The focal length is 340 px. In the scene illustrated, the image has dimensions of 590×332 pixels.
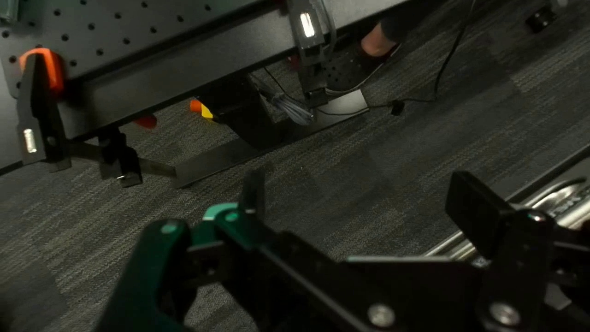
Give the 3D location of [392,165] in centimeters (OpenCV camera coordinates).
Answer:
(33.1, -0.6, 117.2)

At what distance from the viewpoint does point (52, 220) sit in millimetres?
1215

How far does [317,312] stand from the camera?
7.7cm

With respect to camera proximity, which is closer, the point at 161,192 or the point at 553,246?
the point at 553,246

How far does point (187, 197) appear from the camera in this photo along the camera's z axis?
1.175 meters

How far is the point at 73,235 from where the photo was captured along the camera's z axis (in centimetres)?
119.9

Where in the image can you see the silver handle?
(564, 198)

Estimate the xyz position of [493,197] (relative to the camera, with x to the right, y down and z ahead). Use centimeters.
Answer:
(7.6, 1.2, 13.0)

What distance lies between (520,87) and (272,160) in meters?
0.904

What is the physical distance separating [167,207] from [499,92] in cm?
122.6

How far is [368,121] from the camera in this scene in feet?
3.941

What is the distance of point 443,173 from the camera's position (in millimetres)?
1154

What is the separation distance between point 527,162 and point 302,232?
31.13 inches

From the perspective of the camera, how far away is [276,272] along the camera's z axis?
8.8cm

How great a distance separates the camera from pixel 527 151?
114.4 cm

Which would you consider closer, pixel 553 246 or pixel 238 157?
pixel 553 246

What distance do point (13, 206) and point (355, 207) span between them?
1235mm

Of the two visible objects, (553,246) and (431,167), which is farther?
(431,167)
